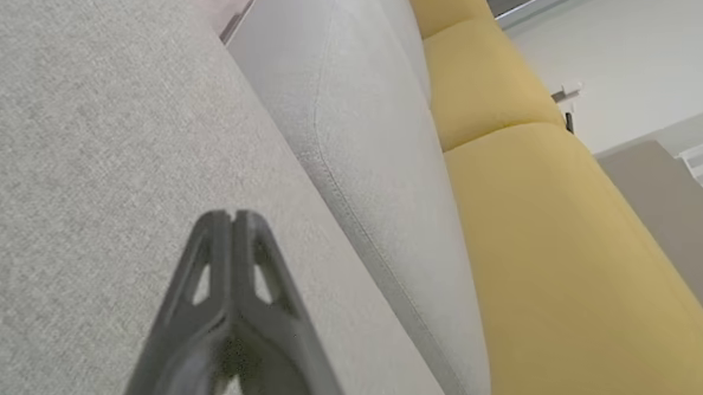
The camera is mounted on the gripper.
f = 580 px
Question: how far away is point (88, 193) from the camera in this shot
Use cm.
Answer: 18.1 centimeters.

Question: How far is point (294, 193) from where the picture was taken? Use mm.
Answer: 368 millimeters.

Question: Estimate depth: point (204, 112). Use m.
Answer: 0.287 meters.

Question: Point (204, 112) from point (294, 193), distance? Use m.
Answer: 0.098 meters.

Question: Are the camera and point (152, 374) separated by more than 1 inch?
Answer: Yes.

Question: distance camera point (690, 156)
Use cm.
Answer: 187.7 centimeters.

